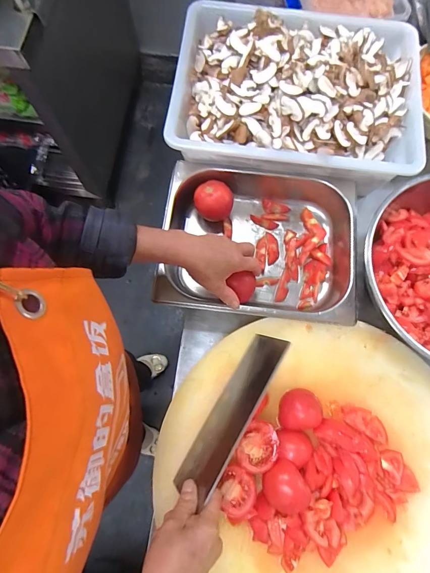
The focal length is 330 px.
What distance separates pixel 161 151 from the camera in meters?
1.67

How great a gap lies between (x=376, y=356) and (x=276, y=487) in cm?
23.8

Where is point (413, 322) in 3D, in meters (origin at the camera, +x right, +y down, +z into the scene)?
(0.306, 0.055, 0.514)

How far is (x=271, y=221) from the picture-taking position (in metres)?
0.63

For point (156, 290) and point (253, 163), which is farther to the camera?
point (253, 163)

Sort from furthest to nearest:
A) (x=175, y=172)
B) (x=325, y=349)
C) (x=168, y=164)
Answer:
(x=168, y=164) > (x=175, y=172) > (x=325, y=349)

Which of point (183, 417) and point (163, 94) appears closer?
point (183, 417)

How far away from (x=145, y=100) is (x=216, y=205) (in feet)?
4.36

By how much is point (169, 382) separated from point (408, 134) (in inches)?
42.49

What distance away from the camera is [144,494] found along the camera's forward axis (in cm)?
116.5

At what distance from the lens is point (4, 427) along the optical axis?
20.2 cm

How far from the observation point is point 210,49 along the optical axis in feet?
1.99

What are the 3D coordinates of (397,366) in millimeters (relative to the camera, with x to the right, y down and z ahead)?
(274, 120, 500)

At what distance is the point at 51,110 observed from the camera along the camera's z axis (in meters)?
0.95

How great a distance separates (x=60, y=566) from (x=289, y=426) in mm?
312

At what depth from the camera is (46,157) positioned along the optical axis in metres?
1.27

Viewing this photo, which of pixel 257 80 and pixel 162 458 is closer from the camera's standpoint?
pixel 162 458

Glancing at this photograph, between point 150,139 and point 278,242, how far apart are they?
1289 mm

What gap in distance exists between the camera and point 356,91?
0.55 m

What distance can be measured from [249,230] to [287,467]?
0.40m

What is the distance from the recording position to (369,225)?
64.7cm

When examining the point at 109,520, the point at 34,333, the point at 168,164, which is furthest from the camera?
the point at 168,164

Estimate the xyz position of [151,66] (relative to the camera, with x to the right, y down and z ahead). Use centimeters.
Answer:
(-30.2, -104.7, 159.0)
